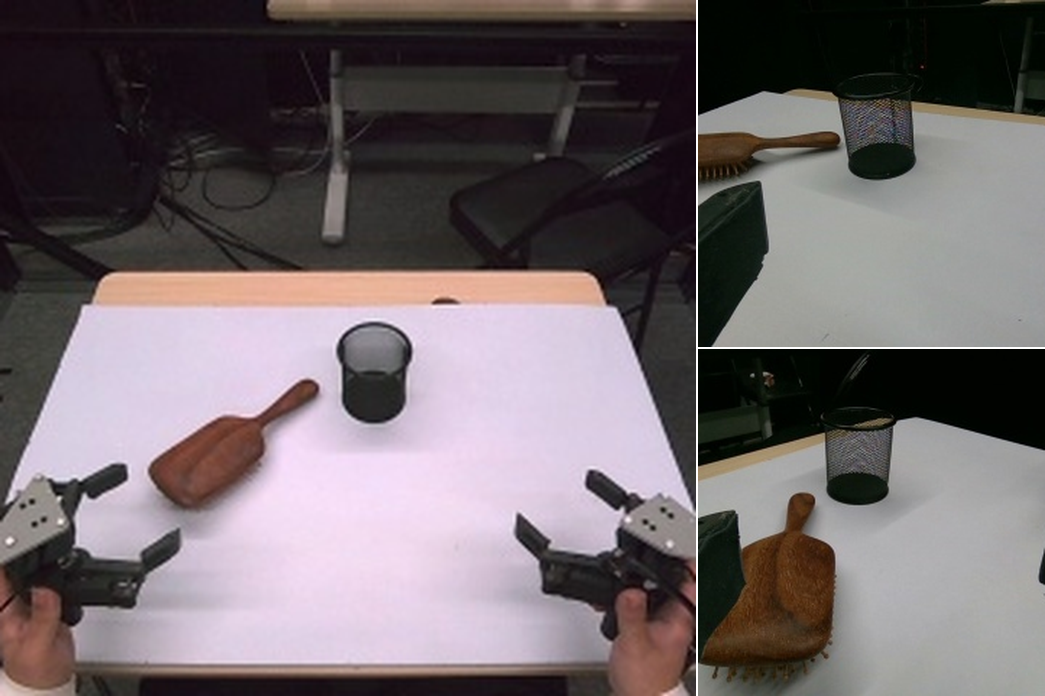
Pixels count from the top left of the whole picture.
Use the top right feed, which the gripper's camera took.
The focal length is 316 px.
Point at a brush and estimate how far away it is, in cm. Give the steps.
Pixel: (717, 154)
Edge pixels: (734, 131), (737, 173)
Size in pixels = √((737 − 734)² + (173 − 131)²) = 42 px
Real size ≈ 5.3 cm
Depth = focal length × real size / size in pixels = 316 × 5.3 / 42 = 39.9 cm
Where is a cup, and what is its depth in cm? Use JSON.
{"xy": [876, 126], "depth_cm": 32.4}
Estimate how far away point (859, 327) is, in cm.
20.5
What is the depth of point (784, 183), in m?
0.37
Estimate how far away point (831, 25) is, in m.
1.63
